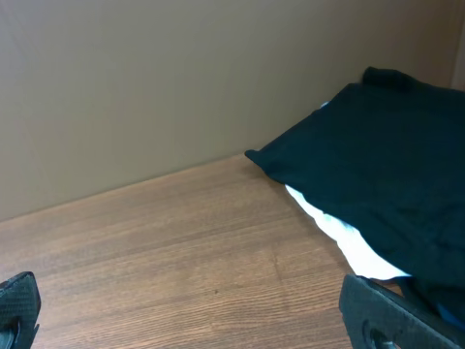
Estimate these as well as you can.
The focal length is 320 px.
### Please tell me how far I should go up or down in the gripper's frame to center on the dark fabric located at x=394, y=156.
0.071 meters down.

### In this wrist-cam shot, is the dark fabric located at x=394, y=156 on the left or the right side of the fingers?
Right.

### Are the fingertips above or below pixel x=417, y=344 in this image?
Above.

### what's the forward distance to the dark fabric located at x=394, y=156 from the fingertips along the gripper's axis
0.291 meters.

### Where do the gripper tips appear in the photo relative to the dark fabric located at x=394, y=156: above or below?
Below.

